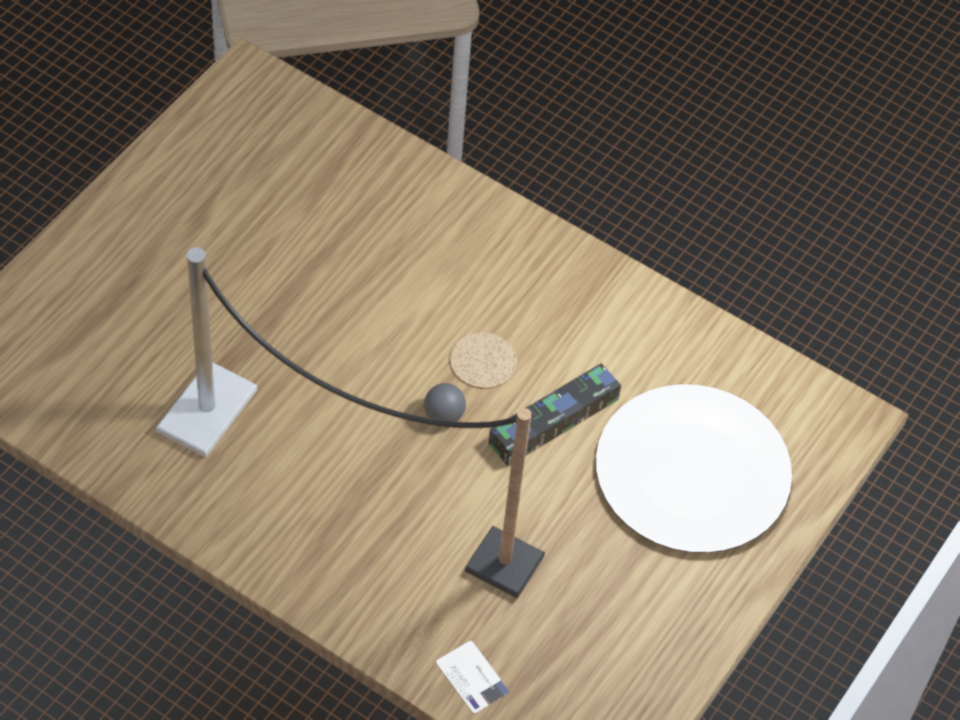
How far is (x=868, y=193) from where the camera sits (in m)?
4.449

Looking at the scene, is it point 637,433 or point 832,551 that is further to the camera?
point 832,551

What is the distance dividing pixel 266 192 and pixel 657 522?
2.495 feet

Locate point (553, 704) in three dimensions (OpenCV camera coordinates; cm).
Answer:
(9.2, 43.0, 291.6)

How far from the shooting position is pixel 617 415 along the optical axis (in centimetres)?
314.9

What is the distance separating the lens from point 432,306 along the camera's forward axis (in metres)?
3.252

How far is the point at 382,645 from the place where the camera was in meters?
2.949

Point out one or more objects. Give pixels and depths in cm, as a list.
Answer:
- box (560, 411): 311.9 cm
- ball (445, 402): 309.9 cm

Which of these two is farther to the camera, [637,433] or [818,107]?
[818,107]

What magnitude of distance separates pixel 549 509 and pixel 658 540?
5.90 inches

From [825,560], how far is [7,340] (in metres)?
1.517

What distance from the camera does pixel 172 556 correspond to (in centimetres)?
302.5

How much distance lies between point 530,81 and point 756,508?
5.494 feet

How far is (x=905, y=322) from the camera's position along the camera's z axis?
14.045 feet

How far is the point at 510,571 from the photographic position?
9.852ft

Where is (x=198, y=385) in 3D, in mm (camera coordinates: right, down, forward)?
(-370, 33, 3068)

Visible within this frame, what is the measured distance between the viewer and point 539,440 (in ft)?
10.209

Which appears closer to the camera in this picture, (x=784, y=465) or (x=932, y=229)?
(x=784, y=465)
